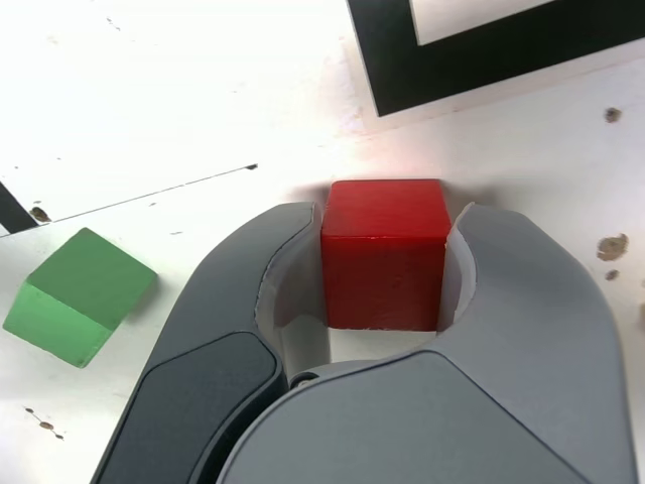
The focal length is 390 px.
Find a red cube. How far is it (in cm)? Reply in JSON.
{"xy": [384, 253], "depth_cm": 11.5}
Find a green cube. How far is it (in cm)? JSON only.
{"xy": [78, 293], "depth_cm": 16.5}
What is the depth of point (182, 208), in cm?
17.2
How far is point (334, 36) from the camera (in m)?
0.126
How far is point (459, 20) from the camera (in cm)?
11.9
